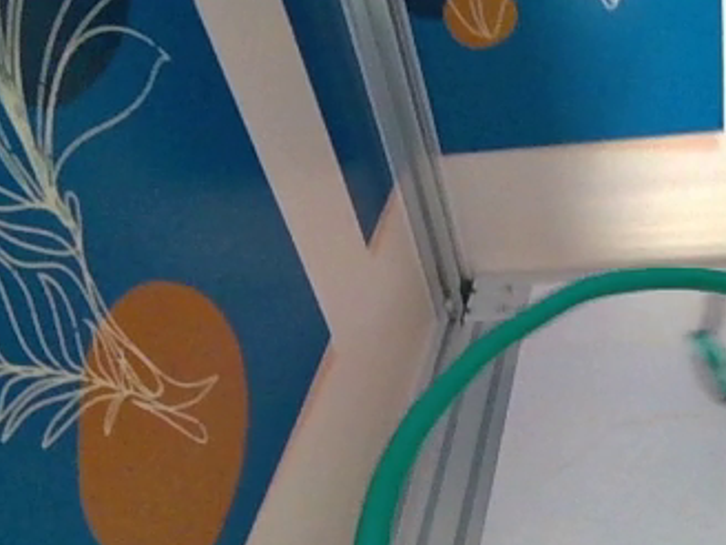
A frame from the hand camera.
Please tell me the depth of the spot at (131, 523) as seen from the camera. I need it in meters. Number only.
0.43
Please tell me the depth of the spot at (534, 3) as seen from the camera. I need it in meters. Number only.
0.72
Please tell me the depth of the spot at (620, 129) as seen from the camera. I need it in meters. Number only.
0.77
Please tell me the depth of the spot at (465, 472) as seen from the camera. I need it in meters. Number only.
0.70
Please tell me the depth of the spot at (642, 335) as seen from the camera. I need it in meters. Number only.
0.76
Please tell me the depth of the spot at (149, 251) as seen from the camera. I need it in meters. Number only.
0.46
